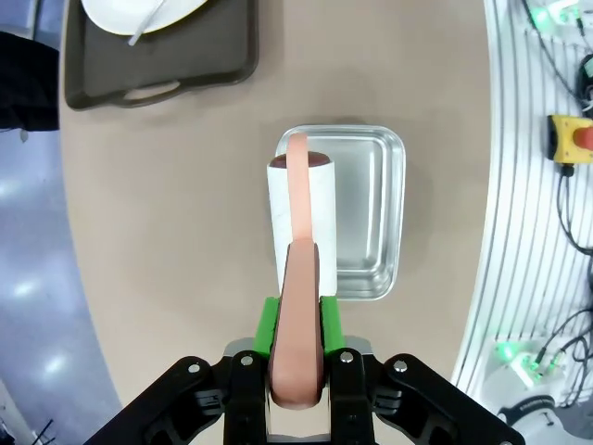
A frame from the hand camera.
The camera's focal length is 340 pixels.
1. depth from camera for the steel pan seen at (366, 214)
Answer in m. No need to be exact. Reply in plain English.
Seen from the camera, the steel pan seen at (366, 214) lies at a depth of 0.39 m.
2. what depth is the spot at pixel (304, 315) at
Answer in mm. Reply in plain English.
The distance between the lens and the spot at pixel (304, 315) is 127 mm.
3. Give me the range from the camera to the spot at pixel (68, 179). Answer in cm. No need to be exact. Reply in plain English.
The spot at pixel (68, 179) lies at roughly 43 cm from the camera.
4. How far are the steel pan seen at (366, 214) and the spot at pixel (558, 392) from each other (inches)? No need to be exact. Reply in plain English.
distance from the steel pan seen at (366, 214) to the spot at pixel (558, 392) is roughly 23 in
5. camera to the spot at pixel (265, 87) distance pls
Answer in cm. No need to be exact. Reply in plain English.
The spot at pixel (265, 87) appears at a camera distance of 36 cm.
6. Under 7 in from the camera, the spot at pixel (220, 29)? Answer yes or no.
no
